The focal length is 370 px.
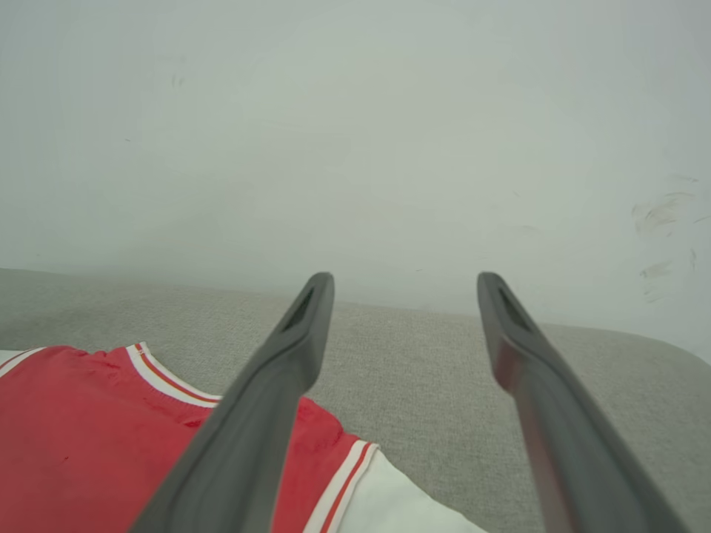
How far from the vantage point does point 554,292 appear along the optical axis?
1.778 feet

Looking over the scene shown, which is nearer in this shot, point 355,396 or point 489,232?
point 355,396

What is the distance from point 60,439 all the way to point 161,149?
478mm

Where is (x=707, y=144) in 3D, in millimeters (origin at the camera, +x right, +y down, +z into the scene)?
(472, -165, 414)

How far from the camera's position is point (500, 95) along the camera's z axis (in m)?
0.458

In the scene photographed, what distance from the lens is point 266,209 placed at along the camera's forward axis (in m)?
0.602

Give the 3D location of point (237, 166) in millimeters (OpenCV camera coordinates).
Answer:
(-182, -157, 585)

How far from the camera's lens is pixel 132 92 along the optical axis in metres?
0.581

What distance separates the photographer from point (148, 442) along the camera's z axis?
0.803ft

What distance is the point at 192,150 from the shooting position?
593 millimetres

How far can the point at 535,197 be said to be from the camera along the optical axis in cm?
49.5

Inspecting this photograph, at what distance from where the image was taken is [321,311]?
0.315ft

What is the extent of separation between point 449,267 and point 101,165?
60.3 centimetres

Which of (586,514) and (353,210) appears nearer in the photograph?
(586,514)

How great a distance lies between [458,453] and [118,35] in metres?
0.700

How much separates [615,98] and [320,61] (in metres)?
0.398

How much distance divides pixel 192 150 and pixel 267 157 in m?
0.126

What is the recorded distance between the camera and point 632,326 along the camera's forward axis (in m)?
0.532

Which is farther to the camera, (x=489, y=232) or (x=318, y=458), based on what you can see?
(x=489, y=232)

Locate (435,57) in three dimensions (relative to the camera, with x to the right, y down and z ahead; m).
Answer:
(0.106, -0.277, 0.461)

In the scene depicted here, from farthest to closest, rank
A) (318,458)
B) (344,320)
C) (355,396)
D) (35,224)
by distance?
(35,224) → (344,320) → (355,396) → (318,458)

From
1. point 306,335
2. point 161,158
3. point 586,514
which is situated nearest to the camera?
point 586,514

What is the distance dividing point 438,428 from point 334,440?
0.246ft
